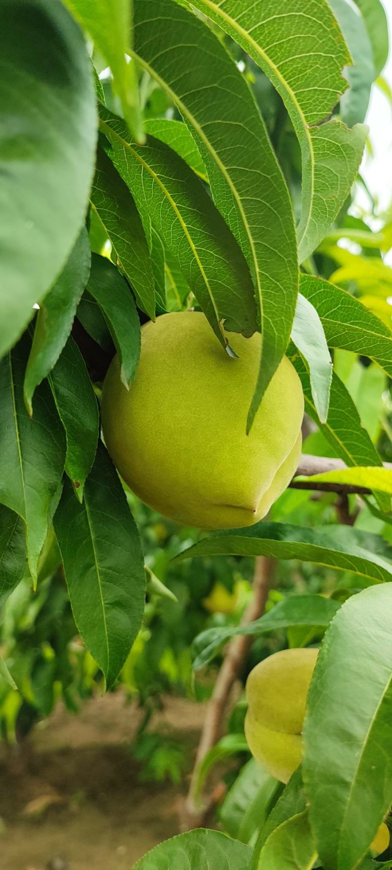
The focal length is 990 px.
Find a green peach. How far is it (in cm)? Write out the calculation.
Pixel: (201, 424)
Opposite edges: (142, 327), (260, 517)
Apparent size = sqrt((260 - 142)**2 + (517 - 327)**2) = 224 px
True size ~ 6.6 cm
Depth = focal length * true size / apparent size = 990 * 6.6 / 224 = 29.2 cm
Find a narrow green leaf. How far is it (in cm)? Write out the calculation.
Pixel: (103, 565)
Opposite edges: (99, 444), (113, 682)
Apparent size = sqrt((113 - 99)**2 + (682 - 444)**2) = 238 px
True size ~ 7.6 cm
Depth = focal length * true size / apparent size = 990 * 7.6 / 238 = 31.6 cm
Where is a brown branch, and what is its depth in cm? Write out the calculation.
Pixel: (223, 692)
Opposite edges: (184, 827), (265, 559)
Apparent size = sqrt((265 - 184)**2 + (827 - 559)**2) = 280 px
True size ~ 21.4 cm
Depth = focal length * true size / apparent size = 990 * 21.4 / 280 = 75.7 cm
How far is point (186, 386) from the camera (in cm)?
28.8
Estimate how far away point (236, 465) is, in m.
0.287
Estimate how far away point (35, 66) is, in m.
0.214
